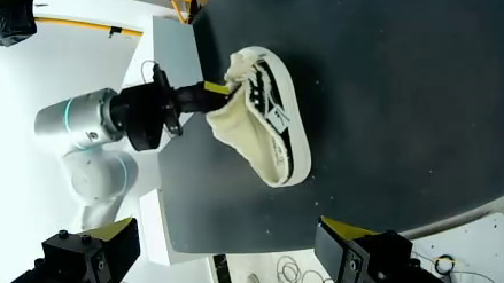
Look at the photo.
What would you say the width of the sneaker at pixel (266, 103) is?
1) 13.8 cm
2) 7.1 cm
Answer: 1
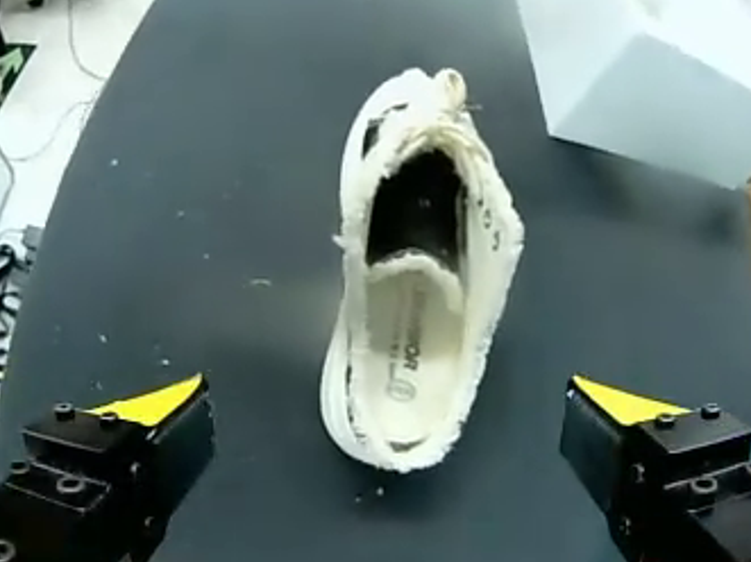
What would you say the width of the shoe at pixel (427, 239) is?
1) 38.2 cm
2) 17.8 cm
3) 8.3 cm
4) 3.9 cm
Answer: 3
